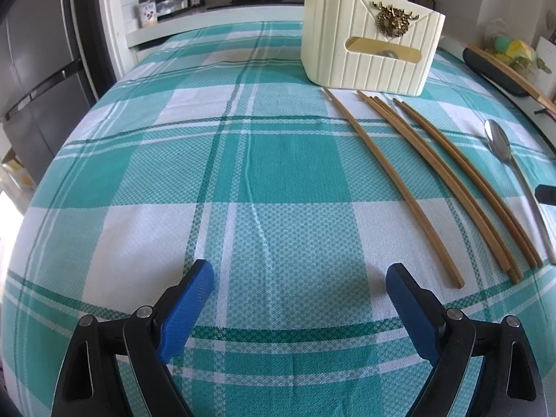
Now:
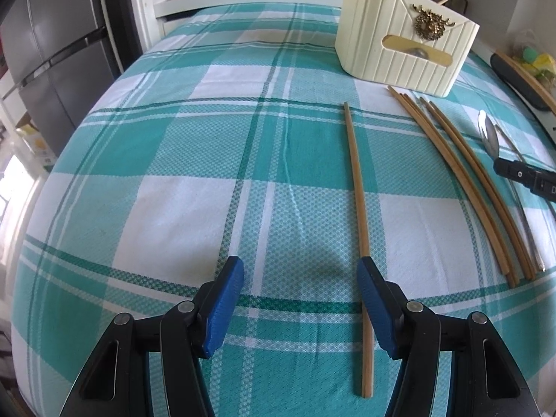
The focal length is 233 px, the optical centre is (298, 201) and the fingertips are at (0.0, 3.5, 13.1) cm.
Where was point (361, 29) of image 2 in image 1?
[322, 34]
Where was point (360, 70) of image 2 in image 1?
[326, 78]
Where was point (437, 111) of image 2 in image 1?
[411, 110]
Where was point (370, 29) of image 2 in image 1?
[332, 33]
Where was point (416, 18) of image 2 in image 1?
[377, 16]
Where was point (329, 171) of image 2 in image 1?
[296, 184]
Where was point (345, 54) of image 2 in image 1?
[310, 63]
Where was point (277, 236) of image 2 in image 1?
[240, 261]
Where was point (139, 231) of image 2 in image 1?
[106, 262]
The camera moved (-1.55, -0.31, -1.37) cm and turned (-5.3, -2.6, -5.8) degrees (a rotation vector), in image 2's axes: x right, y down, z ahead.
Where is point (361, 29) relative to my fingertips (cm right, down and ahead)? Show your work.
Same point in image 1: (322, 34)
Lens distortion: too large to triangulate
Depth ≈ 19.5 cm
Right of the camera ≈ 6.8 cm
Down from the camera ≈ -18.7 cm
From the fingertips = (right, down, depth) - fingertips = (6.8, -18.7, 19.5) - (0.0, 3.5, 13.1) = (6.8, -22.2, 6.4) cm
Between the fingers? no
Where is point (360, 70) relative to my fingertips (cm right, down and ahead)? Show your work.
Same point in image 1: (326, 78)
Lens distortion: too large to triangulate
Depth ≈ 23.6 cm
Right of the camera ≈ 7.3 cm
Down from the camera ≈ -15.4 cm
From the fingertips = (right, down, depth) - fingertips = (7.3, -15.4, 23.6) - (0.0, 3.5, 13.1) = (7.3, -18.9, 10.5) cm
Between the fingers? no
